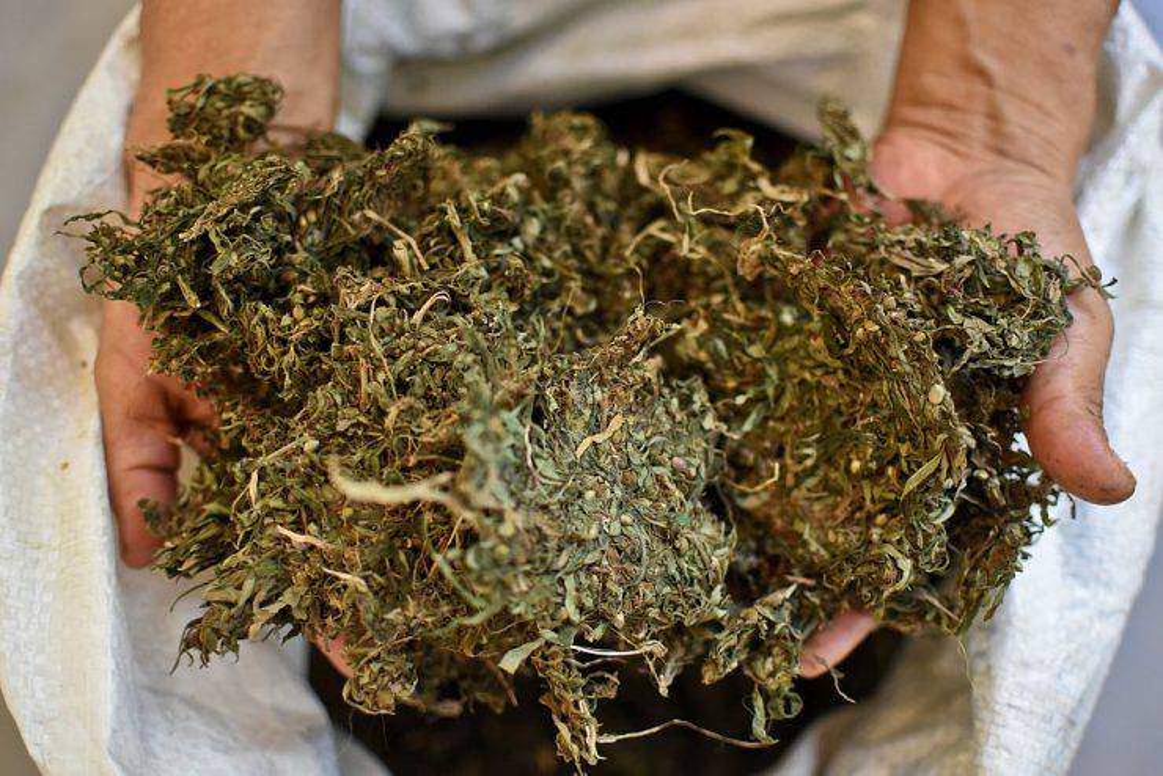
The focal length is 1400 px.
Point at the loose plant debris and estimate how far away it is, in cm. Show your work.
Position in the image: (574, 406)
Opposite edges: (87, 288), (1038, 468)
Size in pixels = sqrt((1038 - 87)^2 + (468 - 288)^2) = 968 px
Actual size: about 28.0 cm
Depth = focal length * actual size / size in pixels = 1400 * 28.0 / 968 = 40.5 cm
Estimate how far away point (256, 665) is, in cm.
46.5
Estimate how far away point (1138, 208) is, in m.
0.500
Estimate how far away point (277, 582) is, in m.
0.385
